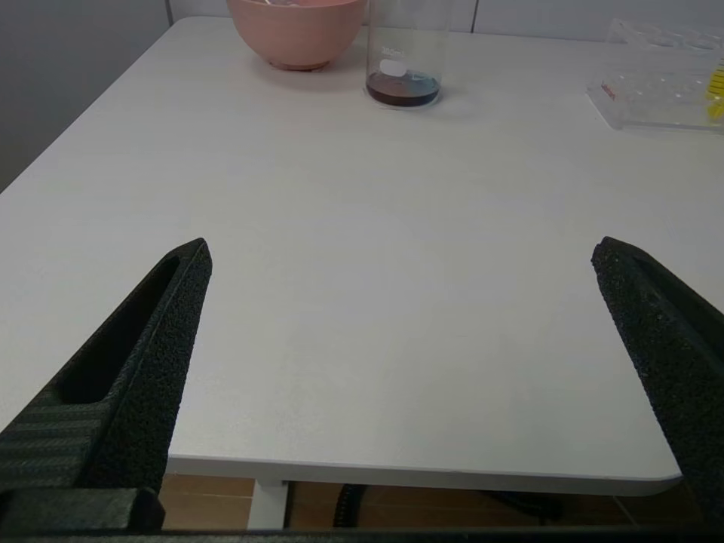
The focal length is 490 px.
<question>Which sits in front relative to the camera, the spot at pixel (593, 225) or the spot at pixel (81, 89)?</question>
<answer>The spot at pixel (593, 225)</answer>
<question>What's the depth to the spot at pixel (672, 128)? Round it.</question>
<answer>18in</answer>
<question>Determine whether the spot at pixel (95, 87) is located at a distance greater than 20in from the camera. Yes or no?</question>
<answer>Yes</answer>
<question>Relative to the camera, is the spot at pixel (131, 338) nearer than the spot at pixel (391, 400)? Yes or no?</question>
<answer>Yes</answer>
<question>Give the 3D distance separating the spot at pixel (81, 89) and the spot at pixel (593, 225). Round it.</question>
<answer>30in</answer>
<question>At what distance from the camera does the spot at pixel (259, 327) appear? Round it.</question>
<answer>11in</answer>
